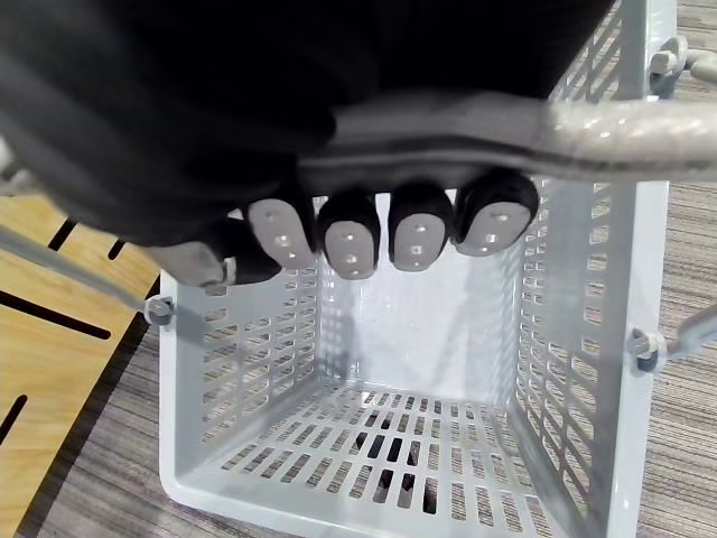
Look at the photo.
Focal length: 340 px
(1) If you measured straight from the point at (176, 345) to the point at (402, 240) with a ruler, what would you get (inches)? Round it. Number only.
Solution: 8
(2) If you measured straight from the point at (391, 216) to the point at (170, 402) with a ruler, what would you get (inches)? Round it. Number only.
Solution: 8
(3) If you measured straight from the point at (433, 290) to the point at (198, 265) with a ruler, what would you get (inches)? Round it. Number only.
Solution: 12
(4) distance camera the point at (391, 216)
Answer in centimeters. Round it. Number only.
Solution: 9
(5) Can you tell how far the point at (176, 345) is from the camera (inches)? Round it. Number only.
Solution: 9
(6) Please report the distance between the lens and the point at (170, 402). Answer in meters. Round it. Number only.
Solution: 0.23
